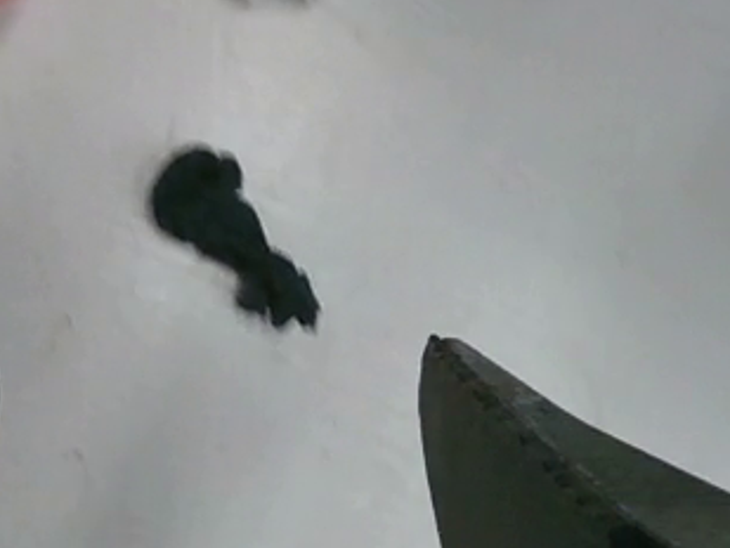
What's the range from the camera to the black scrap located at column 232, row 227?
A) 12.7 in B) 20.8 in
A) 12.7 in
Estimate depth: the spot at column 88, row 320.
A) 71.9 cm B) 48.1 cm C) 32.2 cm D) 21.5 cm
C) 32.2 cm
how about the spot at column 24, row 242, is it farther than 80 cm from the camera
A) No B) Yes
A) No
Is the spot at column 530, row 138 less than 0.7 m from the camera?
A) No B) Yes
B) Yes
